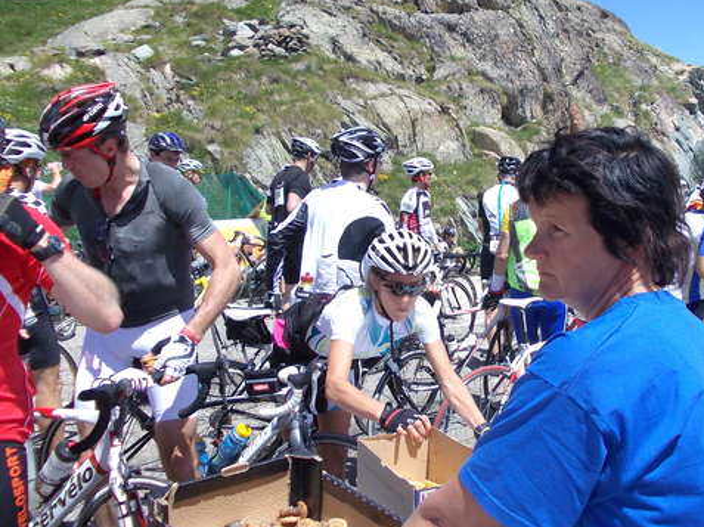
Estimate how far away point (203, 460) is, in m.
2.833
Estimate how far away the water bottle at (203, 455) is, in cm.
287.0
